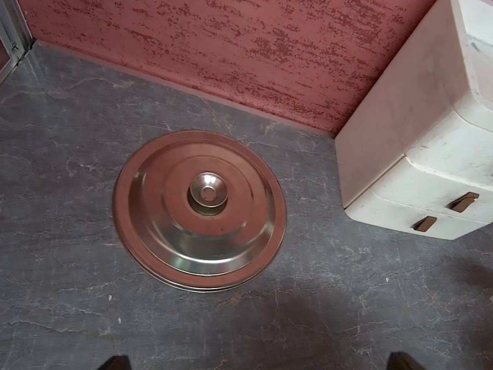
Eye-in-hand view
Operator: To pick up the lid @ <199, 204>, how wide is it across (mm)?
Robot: 258 millimetres
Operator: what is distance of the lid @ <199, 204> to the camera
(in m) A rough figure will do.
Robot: 0.39 metres
